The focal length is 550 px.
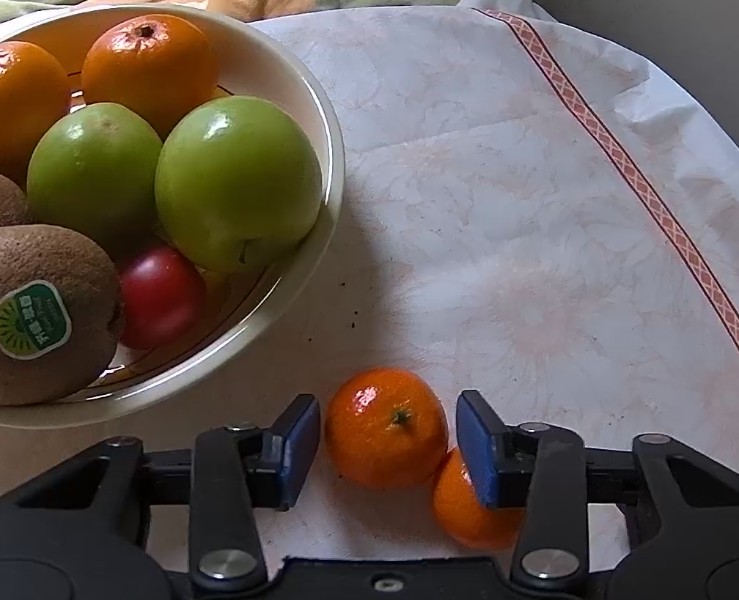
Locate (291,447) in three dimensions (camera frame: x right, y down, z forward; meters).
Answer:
(-0.017, 0.031, 0.113)

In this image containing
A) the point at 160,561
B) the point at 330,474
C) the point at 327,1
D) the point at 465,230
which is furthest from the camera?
the point at 327,1

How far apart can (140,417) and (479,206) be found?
16.7 cm

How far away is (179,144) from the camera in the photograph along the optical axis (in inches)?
5.84

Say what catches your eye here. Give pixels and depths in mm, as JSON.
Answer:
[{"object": "tablecloth", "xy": [545, 229], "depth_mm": 243}, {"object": "bowl", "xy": [317, 97], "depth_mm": 207}]

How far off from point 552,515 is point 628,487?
3.0 centimetres

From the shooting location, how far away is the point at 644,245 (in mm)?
252

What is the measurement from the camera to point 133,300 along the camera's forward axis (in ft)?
0.517

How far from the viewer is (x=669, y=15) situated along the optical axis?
25.67 inches

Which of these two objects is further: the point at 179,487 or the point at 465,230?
the point at 465,230

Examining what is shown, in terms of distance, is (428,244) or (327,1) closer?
(428,244)

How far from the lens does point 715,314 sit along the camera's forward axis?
0.242m

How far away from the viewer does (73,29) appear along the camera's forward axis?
0.688 feet

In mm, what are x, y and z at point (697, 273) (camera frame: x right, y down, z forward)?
(173, -13, 252)

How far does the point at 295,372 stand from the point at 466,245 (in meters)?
0.093

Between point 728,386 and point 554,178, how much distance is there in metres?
0.138

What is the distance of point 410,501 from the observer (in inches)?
6.88

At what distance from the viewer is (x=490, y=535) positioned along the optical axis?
5.77 inches
